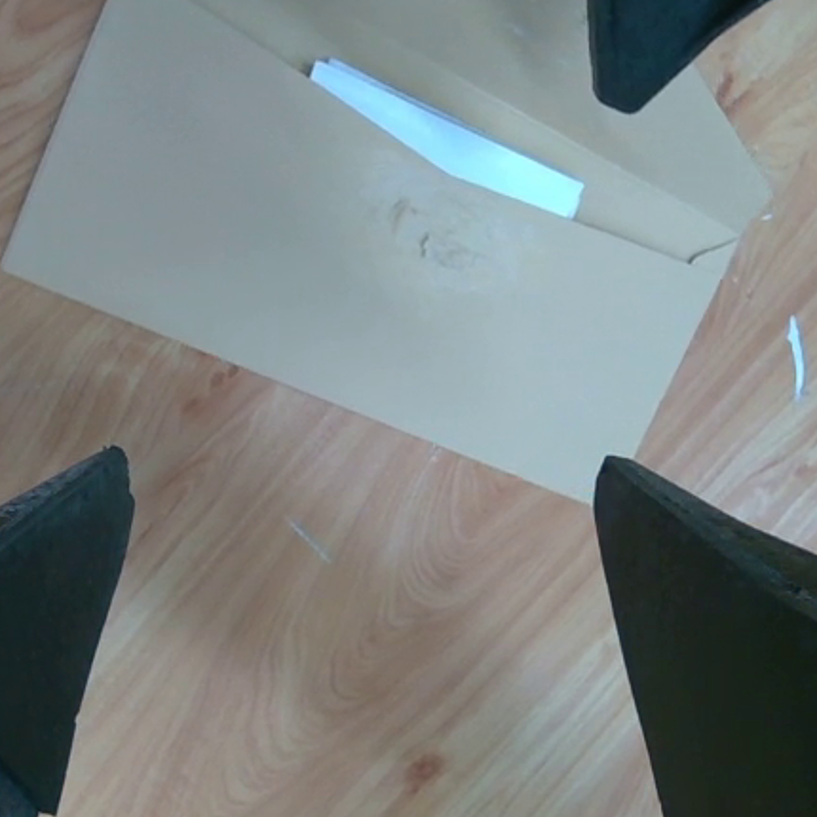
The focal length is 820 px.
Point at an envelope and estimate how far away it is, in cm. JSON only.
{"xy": [234, 217], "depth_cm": 24.9}
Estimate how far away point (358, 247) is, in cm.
26.0
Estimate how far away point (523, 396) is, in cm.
28.3
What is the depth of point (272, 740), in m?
0.286
